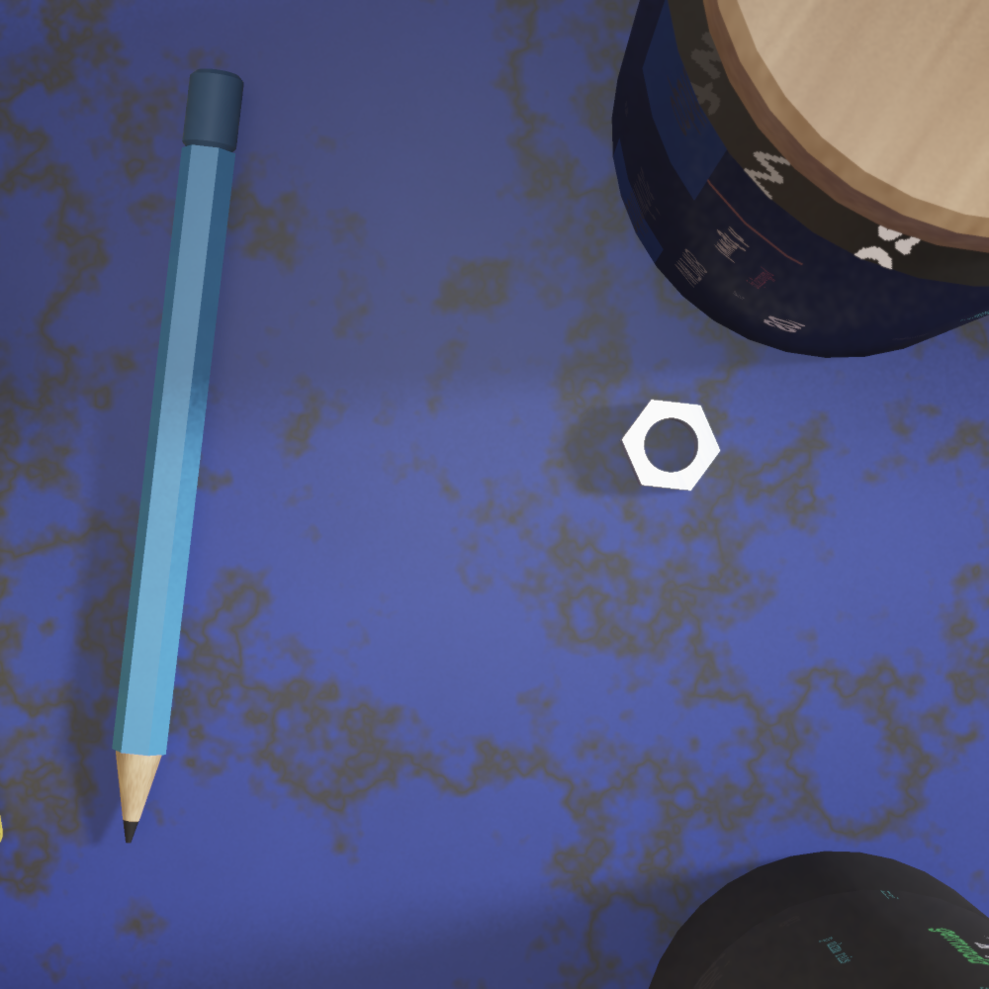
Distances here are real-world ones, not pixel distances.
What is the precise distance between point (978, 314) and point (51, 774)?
0.194 m

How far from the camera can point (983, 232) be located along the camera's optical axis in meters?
0.241

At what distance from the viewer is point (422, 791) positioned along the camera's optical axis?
15.05 inches

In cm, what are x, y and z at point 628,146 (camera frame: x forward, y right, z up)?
(34.5, 2.3, 6.0)

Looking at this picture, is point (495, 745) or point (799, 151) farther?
point (495, 745)

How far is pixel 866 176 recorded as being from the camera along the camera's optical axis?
0.786ft

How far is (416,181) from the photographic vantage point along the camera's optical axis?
38.3cm

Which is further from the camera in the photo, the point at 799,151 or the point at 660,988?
the point at 660,988

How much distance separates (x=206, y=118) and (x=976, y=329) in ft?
0.500

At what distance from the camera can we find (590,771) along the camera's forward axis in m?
0.382

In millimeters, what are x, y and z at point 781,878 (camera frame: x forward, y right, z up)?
(366, 53, -71)

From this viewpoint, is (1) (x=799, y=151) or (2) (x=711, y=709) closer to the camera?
(1) (x=799, y=151)

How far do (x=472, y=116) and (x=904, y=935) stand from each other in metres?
0.174

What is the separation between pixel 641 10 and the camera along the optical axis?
1.003 feet

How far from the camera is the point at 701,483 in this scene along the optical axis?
15.07 inches

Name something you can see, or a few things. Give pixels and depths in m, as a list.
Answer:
- pencil (175, 434): 0.373 m

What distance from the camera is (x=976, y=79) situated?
0.785ft

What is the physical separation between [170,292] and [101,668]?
0.073 metres
